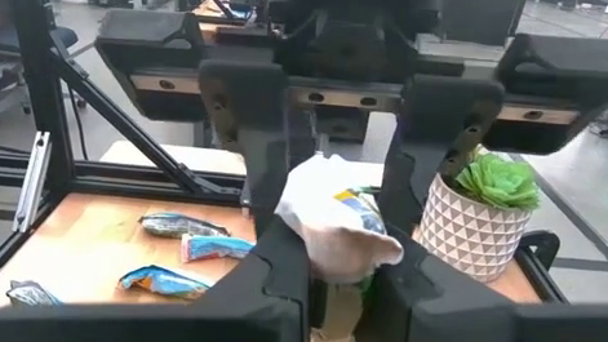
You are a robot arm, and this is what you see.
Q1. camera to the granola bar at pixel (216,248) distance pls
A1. Maybe 22.4 inches.

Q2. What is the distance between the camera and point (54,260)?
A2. 21.3 inches, roughly.

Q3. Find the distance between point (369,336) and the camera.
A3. Somewhere near 3.2 inches.

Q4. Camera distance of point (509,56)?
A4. It's about 5.7 inches away.

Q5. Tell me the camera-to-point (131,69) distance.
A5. The depth is 6.5 inches.

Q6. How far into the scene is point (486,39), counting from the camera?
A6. It's 210.4 inches away.

